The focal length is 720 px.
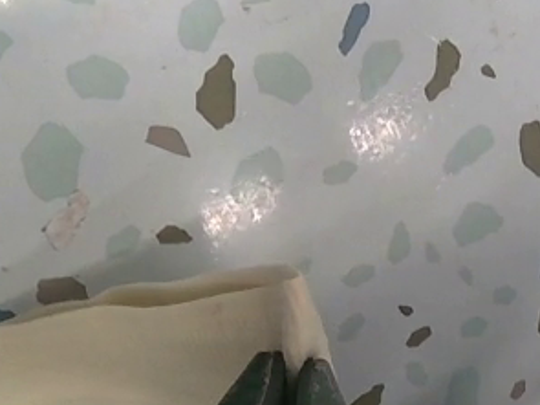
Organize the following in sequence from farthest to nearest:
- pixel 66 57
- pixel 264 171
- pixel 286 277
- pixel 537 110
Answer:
pixel 537 110, pixel 264 171, pixel 66 57, pixel 286 277

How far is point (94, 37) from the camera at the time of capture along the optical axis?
0.653 ft

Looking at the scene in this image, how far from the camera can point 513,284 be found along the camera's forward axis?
0.257 m

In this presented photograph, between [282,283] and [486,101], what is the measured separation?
123mm

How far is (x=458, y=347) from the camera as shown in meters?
0.256

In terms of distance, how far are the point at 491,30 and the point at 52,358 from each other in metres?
0.169

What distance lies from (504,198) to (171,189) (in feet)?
0.383

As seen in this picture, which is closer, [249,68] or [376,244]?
[249,68]

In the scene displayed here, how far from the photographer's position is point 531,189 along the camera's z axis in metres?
0.250

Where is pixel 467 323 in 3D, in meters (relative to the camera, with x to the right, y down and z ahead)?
(0.073, 0.044, 0.254)

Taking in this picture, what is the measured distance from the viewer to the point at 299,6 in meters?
0.213

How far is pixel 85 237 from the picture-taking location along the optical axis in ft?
0.687

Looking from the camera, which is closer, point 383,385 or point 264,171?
point 264,171

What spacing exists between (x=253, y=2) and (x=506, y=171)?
10.5 centimetres

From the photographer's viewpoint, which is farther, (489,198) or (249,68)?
(489,198)

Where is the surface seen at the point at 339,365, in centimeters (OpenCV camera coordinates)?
(2.4, 5.6, 24.3)

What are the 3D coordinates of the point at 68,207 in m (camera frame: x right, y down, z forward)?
(-0.056, 0.002, 0.206)

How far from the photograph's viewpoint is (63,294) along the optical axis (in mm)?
211

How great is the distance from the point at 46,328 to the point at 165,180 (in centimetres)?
5.3

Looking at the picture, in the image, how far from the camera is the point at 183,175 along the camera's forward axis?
214 millimetres

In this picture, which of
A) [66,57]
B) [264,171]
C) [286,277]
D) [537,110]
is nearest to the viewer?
[286,277]

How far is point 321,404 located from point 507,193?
0.534ft

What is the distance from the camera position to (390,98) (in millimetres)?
227
